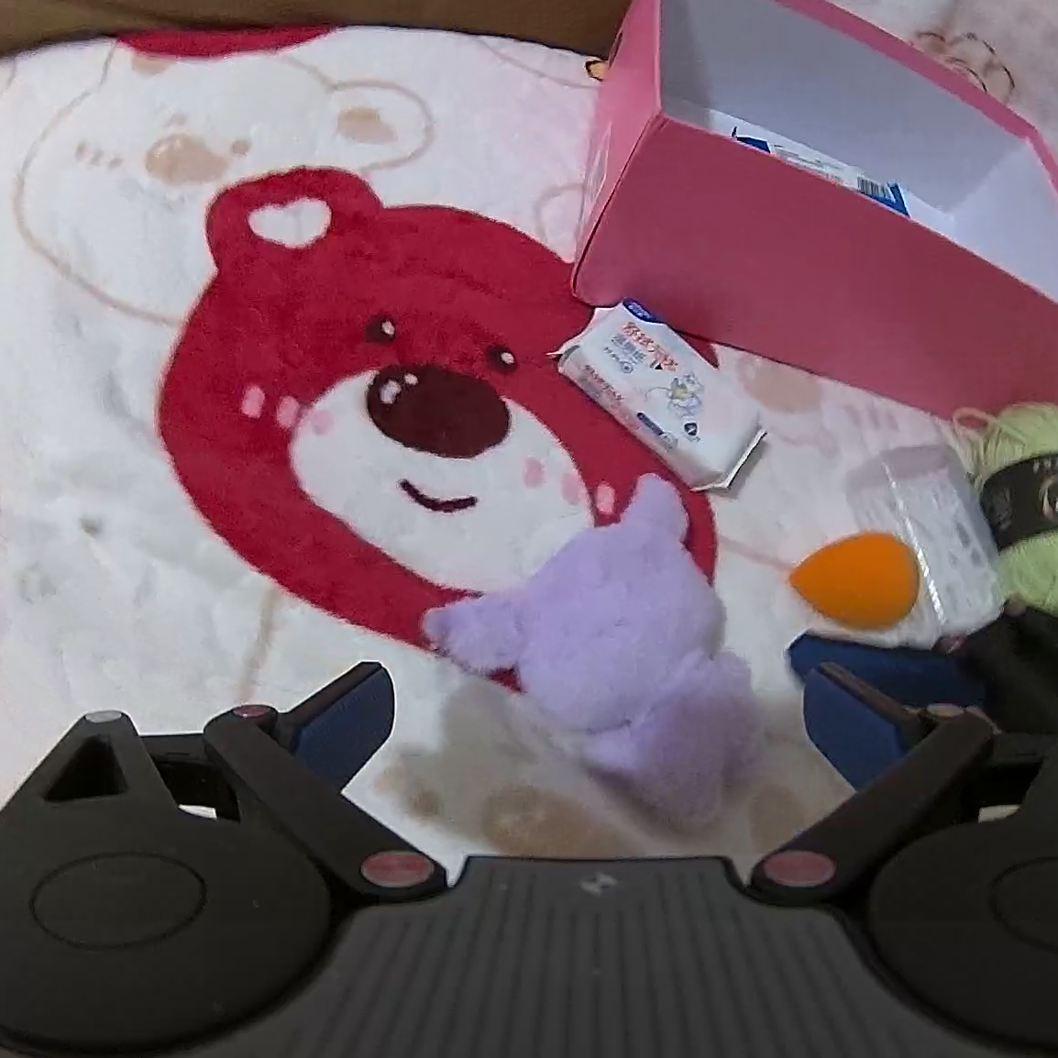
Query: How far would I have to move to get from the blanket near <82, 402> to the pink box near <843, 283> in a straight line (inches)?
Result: ~12 inches
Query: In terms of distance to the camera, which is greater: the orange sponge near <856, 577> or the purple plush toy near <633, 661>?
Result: the orange sponge
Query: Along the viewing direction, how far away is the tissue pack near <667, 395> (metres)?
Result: ~0.27 metres
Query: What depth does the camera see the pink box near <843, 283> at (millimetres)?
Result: ~261 millimetres
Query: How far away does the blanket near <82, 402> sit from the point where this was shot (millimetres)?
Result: ~203 millimetres
